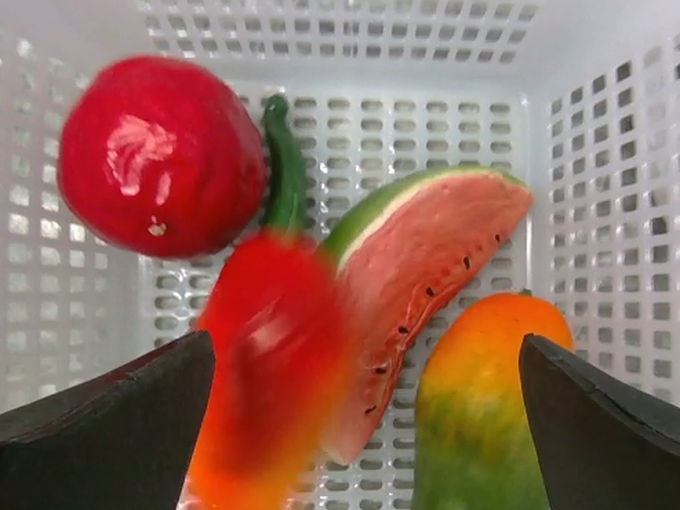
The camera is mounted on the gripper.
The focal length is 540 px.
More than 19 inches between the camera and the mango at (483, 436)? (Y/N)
N
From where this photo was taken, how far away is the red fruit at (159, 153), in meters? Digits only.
0.187
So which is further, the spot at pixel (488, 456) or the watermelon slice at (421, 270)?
watermelon slice at (421, 270)
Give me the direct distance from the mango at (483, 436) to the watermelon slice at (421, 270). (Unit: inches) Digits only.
2.8
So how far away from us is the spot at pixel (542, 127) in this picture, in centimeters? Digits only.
25.9
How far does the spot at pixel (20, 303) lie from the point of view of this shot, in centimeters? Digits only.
19.8
